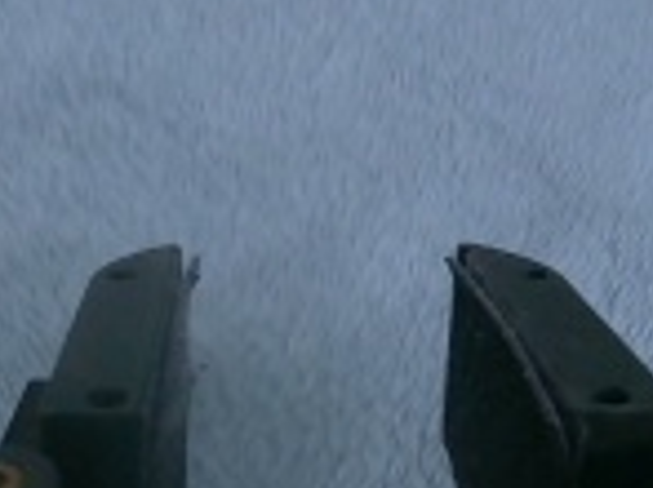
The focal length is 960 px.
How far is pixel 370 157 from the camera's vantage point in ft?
0.557

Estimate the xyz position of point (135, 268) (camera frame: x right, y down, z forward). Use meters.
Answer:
(-0.019, 0.002, 0.096)

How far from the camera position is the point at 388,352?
0.485ft

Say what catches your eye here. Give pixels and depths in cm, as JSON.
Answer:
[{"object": "towel", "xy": [526, 68], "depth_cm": 19.8}]

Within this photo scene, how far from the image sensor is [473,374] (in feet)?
0.309

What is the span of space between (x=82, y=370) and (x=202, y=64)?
0.100m

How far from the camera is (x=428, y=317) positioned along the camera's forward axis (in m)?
0.154

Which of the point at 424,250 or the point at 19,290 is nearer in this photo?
the point at 19,290

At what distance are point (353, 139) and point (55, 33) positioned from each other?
5.4 cm

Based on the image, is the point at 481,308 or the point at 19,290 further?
the point at 19,290

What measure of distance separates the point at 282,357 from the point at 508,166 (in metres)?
0.064

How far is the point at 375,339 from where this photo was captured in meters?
0.148

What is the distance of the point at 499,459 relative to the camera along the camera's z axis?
3.43 inches

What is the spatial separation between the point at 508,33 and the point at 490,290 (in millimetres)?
122

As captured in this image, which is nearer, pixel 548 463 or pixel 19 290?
pixel 548 463

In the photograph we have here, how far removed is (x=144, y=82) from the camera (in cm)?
16.1

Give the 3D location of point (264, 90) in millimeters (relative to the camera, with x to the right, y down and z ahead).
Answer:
(-11, -27, 170)

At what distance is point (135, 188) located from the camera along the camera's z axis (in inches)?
5.84
